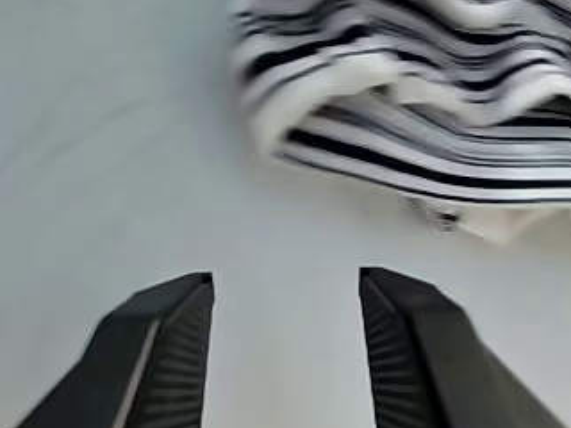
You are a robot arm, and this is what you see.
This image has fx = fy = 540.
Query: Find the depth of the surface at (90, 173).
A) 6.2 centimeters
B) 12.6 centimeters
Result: B) 12.6 centimeters
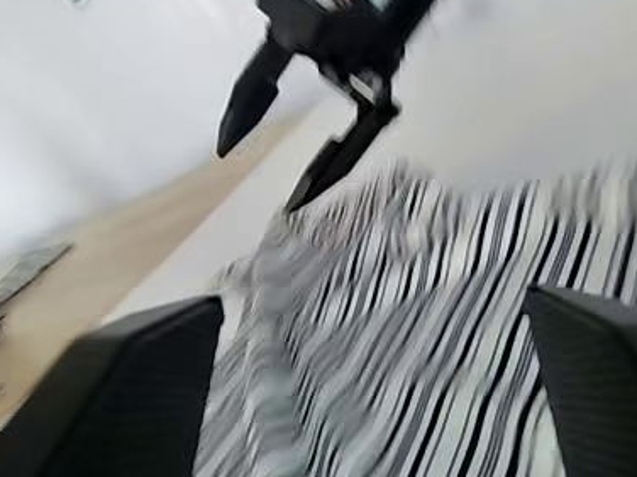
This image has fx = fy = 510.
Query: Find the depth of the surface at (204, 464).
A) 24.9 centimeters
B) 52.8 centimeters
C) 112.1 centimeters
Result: A) 24.9 centimeters
